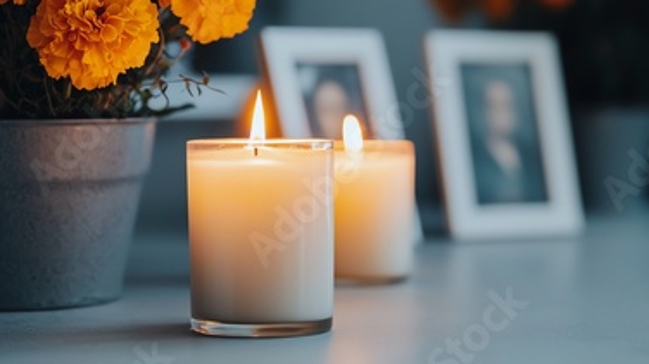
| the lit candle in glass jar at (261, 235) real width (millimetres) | 81 |
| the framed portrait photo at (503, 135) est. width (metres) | 0.11 |
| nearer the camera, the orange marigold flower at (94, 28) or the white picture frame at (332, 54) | orange marigold flower |
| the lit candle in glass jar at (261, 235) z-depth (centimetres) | 118 |
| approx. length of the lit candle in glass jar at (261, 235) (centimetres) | 14 |
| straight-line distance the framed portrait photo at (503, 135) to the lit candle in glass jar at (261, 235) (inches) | 20 |
